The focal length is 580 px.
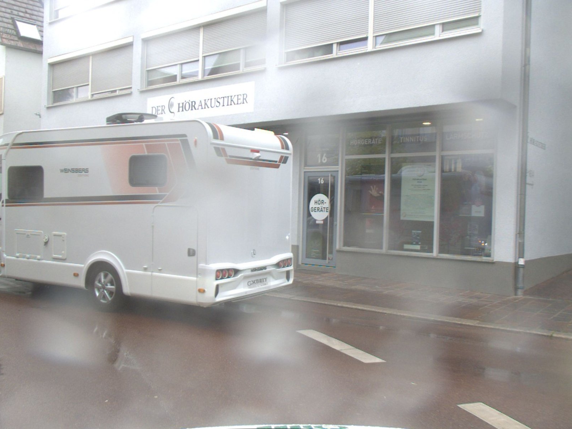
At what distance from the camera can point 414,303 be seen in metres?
9.89

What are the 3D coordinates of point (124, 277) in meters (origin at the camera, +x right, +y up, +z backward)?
(-2.30, -0.85, -8.17)

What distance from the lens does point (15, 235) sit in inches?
370

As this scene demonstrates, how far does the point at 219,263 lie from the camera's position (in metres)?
7.36

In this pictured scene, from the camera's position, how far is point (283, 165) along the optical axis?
332 inches

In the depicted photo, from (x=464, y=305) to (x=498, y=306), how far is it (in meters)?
0.55

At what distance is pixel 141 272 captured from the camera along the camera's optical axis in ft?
26.2

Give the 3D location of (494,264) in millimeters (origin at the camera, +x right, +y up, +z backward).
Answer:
(4004, -912, -11170)

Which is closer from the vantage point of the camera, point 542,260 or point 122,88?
point 542,260

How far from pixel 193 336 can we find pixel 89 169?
2.92 meters

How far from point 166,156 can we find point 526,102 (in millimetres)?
7089

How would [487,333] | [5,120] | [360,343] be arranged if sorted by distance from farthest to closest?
[5,120]
[487,333]
[360,343]

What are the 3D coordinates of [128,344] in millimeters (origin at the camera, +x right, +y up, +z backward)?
(-2219, -1754, -8113)

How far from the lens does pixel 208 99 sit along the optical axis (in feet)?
48.1

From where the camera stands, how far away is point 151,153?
7.86 meters

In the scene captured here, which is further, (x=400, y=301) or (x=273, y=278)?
(x=400, y=301)

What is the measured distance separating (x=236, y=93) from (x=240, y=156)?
6.90m

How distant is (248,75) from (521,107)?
6.18m

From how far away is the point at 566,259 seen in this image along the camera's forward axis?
1420 centimetres

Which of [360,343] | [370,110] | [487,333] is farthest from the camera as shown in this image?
[370,110]

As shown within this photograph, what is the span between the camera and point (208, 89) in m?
14.7

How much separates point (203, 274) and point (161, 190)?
1273 mm

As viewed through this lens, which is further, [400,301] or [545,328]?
[400,301]
